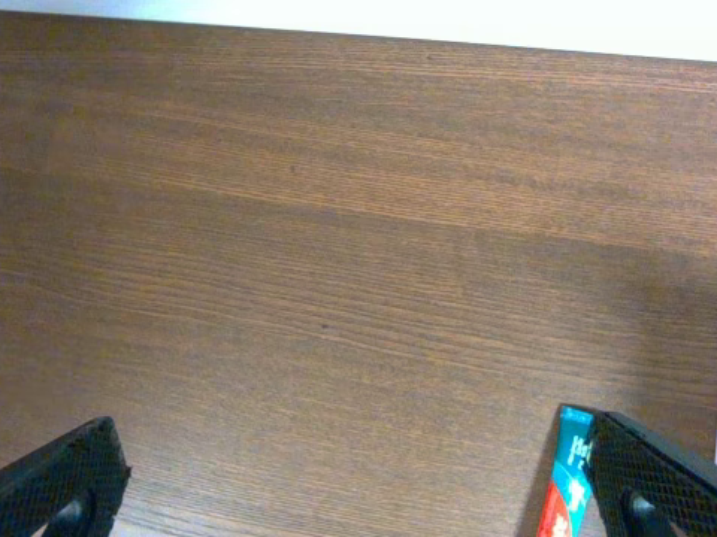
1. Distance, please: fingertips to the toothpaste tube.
290 millimetres
